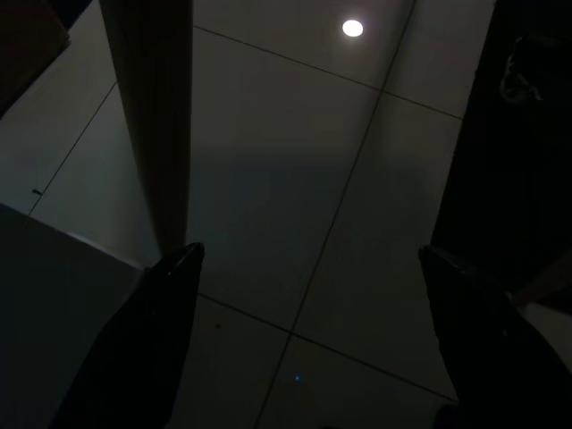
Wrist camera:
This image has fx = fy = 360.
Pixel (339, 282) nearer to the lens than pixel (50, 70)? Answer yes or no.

Yes

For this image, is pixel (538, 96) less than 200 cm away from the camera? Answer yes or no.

Yes

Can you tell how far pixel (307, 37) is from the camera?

96.0 cm

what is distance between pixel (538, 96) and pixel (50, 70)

120.7 cm

